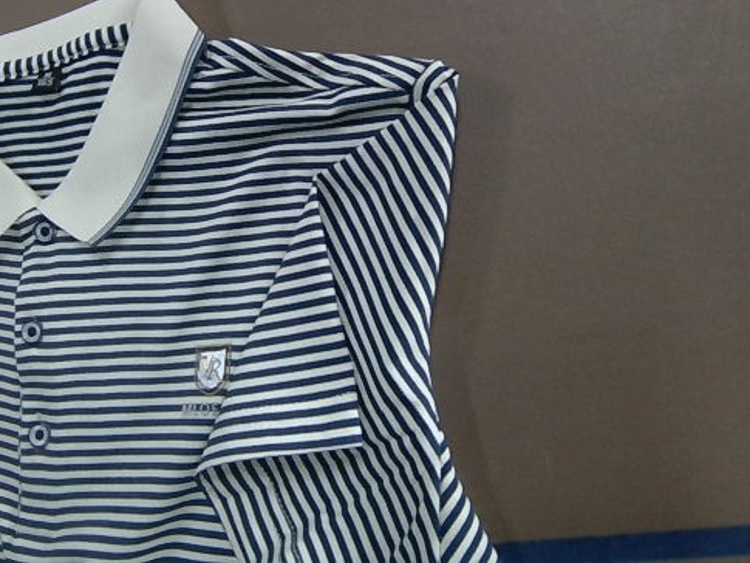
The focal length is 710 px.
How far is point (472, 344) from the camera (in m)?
0.287
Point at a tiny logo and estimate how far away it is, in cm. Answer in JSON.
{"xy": [212, 358], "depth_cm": 32.0}
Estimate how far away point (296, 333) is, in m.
0.300
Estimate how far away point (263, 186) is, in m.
0.325
